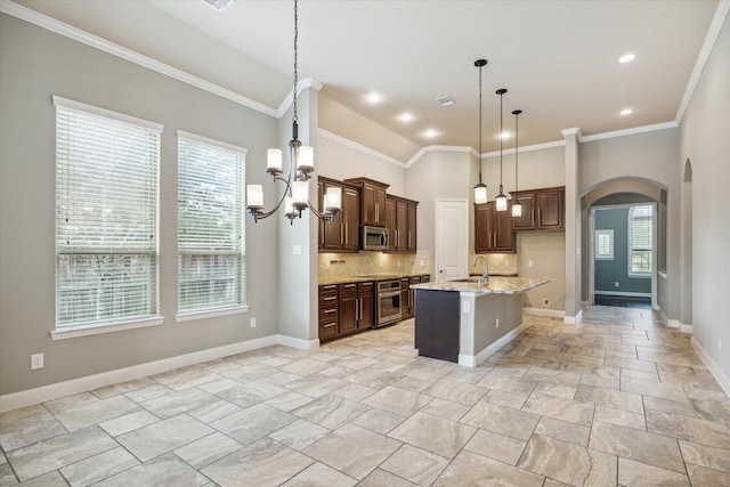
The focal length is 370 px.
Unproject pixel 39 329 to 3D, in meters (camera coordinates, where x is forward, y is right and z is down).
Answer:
(3.22, -2.82, 0.74)

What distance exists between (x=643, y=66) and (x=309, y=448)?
18.3 ft

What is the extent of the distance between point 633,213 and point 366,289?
33.0ft

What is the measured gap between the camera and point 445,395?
342 cm

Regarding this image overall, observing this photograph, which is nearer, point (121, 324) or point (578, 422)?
point (578, 422)

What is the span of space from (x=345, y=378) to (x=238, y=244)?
2.24m

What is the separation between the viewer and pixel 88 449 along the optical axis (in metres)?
2.48

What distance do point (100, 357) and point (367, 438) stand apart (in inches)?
109

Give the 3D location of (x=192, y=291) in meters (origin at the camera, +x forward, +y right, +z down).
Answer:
(4.41, -2.05, 0.57)

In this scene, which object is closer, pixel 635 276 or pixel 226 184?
pixel 226 184

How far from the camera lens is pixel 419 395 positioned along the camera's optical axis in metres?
3.42

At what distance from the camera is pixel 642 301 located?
10352 mm

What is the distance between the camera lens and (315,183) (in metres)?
5.14

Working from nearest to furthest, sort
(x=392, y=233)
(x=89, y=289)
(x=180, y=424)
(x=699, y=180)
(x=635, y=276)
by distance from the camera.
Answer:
(x=180, y=424) → (x=89, y=289) → (x=699, y=180) → (x=392, y=233) → (x=635, y=276)

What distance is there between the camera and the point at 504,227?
7914mm

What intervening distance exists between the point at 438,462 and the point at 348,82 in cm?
454

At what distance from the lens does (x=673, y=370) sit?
13.5 feet

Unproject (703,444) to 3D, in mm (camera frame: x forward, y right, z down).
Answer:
(2533, 2305, 1368)

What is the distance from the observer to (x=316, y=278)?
16.7ft

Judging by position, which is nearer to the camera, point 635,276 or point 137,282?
point 137,282

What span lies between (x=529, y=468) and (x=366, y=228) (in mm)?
4628

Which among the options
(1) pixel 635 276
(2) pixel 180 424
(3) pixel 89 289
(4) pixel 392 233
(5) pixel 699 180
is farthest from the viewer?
(1) pixel 635 276

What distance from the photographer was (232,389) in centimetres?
356
